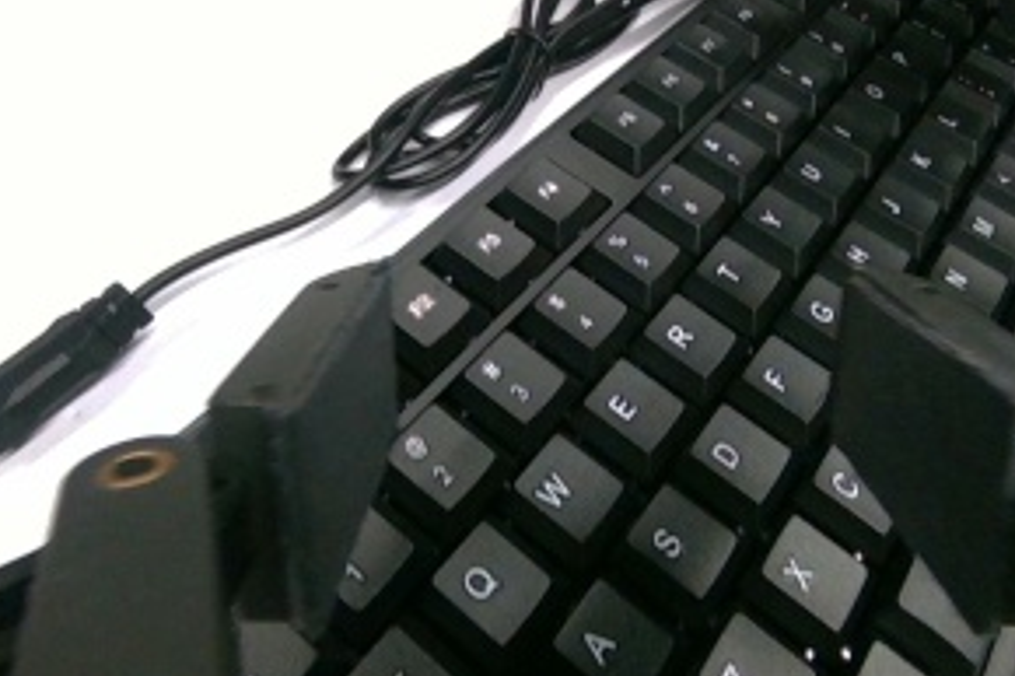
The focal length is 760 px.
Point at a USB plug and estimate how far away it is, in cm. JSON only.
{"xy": [5, 401], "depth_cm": 13.3}
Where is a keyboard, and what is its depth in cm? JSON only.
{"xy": [628, 534], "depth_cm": 12.0}
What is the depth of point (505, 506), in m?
0.123
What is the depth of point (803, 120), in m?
0.185
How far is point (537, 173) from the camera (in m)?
0.161
